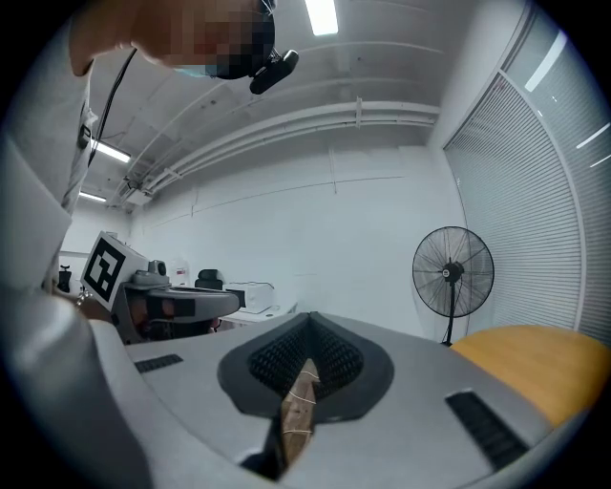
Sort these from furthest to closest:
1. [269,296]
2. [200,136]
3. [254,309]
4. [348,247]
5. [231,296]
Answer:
[200,136], [348,247], [269,296], [254,309], [231,296]

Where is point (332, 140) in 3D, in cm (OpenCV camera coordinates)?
(36.9, -151.9, 190.2)

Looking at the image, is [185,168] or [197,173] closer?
[185,168]

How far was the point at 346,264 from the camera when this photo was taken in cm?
165.6

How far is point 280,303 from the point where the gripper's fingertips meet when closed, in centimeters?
176.2

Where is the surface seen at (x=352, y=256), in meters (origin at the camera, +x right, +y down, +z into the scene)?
(0.523, 0.166, 1.651)

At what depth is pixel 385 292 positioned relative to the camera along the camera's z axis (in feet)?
4.983

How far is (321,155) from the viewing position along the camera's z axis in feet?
6.247

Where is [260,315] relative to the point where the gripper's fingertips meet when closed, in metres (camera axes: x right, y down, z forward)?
(-0.446, 0.641, 1.146)

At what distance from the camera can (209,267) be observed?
6.852 feet

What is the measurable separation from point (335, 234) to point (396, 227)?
2.447 ft

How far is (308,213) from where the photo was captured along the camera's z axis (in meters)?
1.825

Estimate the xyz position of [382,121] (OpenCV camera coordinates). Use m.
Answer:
(0.920, -1.494, 1.375)

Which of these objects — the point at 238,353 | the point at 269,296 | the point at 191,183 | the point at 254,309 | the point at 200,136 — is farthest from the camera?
the point at 191,183

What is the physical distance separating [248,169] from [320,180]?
1.238m

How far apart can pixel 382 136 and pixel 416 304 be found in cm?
235.9

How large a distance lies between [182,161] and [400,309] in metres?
3.775

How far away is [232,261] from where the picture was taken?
6.548ft

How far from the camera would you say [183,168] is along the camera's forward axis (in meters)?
1.915

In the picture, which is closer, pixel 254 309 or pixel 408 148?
pixel 254 309

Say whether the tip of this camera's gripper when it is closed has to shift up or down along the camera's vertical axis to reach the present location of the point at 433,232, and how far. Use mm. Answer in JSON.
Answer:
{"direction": "up", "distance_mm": 151}

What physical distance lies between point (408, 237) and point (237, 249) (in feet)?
7.477

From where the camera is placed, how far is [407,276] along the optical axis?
1.482 meters

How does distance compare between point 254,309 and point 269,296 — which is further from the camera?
point 269,296

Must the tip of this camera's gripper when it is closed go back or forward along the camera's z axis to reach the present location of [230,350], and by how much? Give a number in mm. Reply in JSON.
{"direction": "back", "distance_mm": 53}

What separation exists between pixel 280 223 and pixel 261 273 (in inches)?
28.51

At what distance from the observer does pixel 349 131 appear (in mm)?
1875
